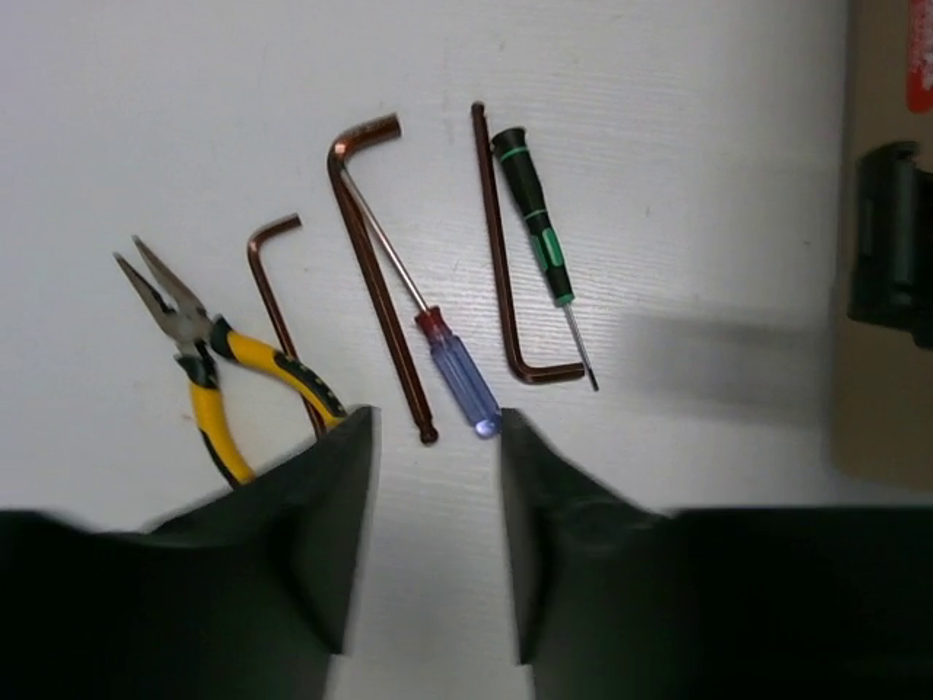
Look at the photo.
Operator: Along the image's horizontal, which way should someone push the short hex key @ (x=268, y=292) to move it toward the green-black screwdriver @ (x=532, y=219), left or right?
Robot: Right
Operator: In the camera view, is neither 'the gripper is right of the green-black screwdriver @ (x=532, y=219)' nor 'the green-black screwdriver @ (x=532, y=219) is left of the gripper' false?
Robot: No
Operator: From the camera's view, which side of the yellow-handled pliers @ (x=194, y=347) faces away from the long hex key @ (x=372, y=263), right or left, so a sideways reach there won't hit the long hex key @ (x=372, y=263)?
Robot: Left
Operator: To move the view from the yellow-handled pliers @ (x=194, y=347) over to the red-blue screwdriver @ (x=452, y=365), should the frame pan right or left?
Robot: Right
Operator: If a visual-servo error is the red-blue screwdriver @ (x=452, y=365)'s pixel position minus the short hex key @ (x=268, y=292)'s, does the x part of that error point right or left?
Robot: Right
